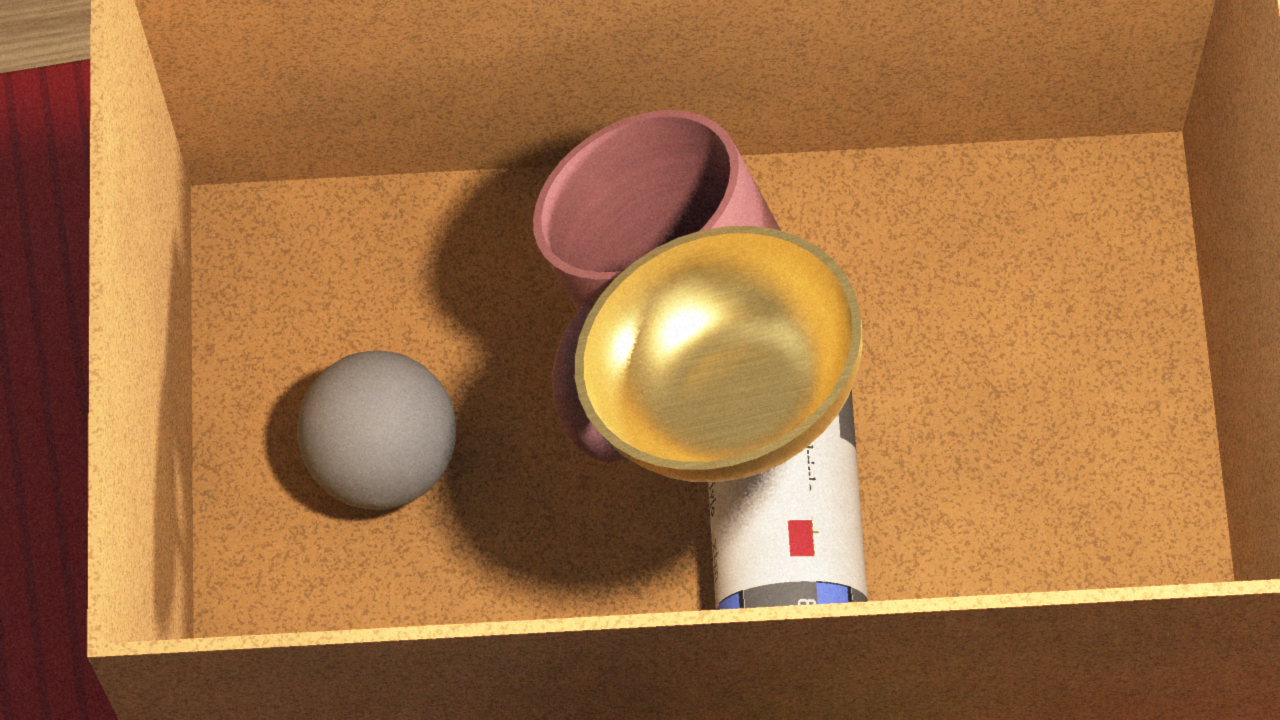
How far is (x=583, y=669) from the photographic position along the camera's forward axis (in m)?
1.170

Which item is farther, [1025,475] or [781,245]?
[1025,475]

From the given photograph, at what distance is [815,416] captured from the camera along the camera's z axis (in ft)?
3.893

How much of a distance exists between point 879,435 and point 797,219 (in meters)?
0.091

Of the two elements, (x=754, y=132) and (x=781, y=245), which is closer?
(x=781, y=245)

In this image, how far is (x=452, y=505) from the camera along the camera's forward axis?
1.382m

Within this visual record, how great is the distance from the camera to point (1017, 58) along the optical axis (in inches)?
53.95

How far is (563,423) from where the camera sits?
49.84 inches

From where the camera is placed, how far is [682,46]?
53.09 inches

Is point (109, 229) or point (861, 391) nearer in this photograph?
point (109, 229)

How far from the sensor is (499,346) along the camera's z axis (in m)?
1.406

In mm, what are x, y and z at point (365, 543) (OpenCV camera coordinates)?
(-99, 66, 1377)

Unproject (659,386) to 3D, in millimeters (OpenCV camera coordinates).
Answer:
(6, 9, 1242)

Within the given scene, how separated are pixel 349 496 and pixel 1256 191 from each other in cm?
33.4

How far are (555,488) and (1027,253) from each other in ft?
0.645

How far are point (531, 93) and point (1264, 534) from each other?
0.306m

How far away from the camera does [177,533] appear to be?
133.5cm
